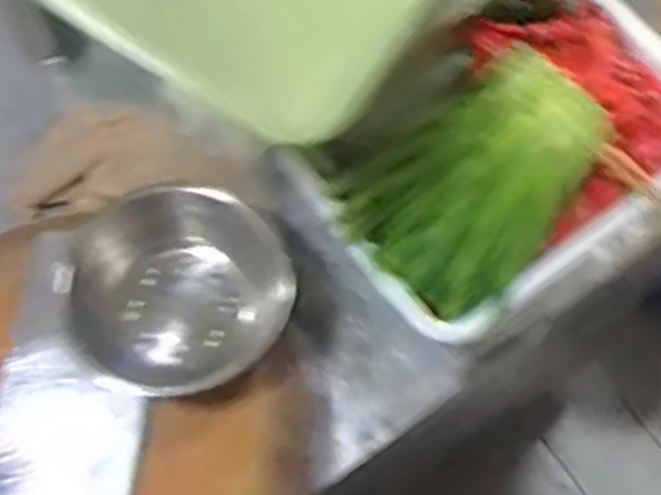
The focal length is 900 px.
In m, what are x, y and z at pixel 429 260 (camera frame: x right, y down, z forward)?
(0.071, 0.009, 0.641)

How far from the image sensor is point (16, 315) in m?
0.694

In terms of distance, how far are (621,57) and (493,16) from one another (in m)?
0.112

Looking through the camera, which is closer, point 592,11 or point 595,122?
point 595,122

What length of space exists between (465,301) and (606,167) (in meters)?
0.147

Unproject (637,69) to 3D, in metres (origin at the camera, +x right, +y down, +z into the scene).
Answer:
(0.248, -0.144, 0.718)

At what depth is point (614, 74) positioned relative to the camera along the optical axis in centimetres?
70.7

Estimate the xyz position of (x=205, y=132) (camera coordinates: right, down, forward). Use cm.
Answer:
(-9.1, -8.4, 66.3)

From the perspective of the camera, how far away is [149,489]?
0.644 metres

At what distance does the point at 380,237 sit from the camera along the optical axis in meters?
0.643

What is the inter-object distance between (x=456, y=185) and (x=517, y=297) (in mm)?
91

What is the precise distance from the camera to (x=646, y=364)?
1490mm

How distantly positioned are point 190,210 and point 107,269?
0.258 feet

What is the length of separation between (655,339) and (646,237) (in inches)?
32.60

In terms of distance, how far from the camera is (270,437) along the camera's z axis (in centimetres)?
64.7

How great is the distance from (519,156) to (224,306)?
0.804 ft

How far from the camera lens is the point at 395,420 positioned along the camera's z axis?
681mm

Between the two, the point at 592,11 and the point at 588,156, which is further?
the point at 592,11

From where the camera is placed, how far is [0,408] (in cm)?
65.2

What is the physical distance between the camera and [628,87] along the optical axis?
0.702 m
